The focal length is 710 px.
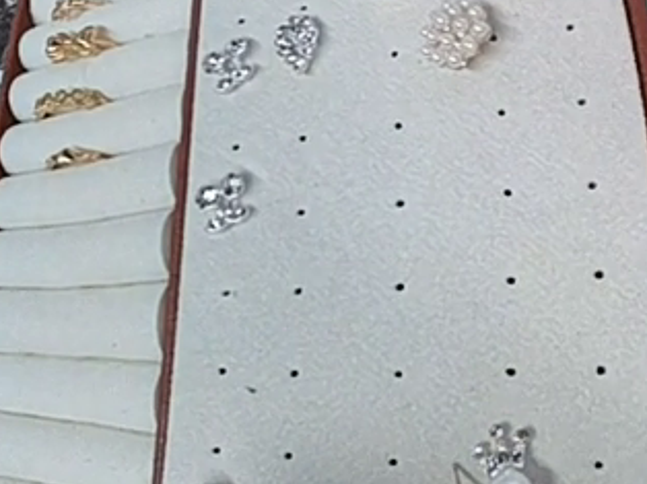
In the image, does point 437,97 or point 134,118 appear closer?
point 437,97

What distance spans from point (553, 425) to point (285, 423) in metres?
0.045

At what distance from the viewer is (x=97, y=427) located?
0.456 ft

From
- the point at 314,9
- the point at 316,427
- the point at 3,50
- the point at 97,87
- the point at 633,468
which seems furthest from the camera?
the point at 3,50

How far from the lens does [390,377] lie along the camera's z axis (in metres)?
0.115

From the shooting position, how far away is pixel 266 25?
0.141m

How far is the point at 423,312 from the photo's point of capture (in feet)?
0.379

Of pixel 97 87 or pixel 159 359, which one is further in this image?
pixel 97 87

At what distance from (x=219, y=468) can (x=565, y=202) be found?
75 mm

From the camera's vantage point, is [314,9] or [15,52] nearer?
[314,9]

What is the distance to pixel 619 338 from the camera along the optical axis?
0.337ft

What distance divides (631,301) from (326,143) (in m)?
0.061

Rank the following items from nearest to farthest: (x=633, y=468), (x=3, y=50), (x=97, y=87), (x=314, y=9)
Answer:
1. (x=633, y=468)
2. (x=314, y=9)
3. (x=97, y=87)
4. (x=3, y=50)

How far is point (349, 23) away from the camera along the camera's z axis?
0.439 ft

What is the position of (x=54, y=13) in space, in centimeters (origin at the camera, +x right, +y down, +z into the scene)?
(-6.9, -6.1, 16.9)

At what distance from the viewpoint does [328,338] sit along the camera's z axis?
0.395ft

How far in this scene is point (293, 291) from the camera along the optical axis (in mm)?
125

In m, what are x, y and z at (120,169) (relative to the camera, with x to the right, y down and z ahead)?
(-0.044, -0.016, 0.147)

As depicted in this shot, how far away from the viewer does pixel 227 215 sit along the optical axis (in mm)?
132

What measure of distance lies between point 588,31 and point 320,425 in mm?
82

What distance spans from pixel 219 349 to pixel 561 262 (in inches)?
2.45

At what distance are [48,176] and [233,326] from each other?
6.3cm

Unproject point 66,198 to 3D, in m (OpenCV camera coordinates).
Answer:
(-0.058, -0.010, 0.152)
